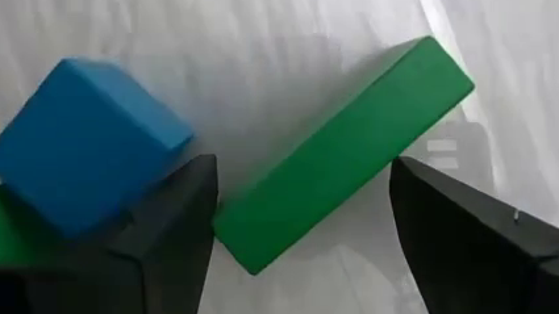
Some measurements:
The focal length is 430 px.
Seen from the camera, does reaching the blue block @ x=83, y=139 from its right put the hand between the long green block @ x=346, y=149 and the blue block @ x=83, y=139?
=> Yes.
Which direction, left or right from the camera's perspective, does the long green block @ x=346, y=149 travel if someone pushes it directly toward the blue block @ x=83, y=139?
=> Left.
